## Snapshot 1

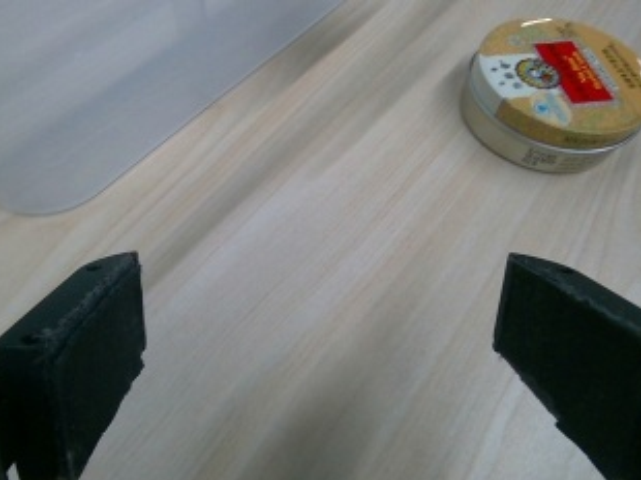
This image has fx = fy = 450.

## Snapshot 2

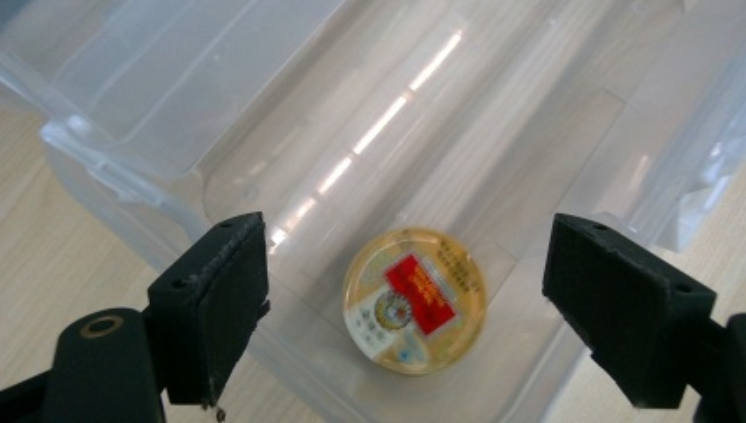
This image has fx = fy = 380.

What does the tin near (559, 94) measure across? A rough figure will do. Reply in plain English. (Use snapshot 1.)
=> About 7 cm, judging by the image.
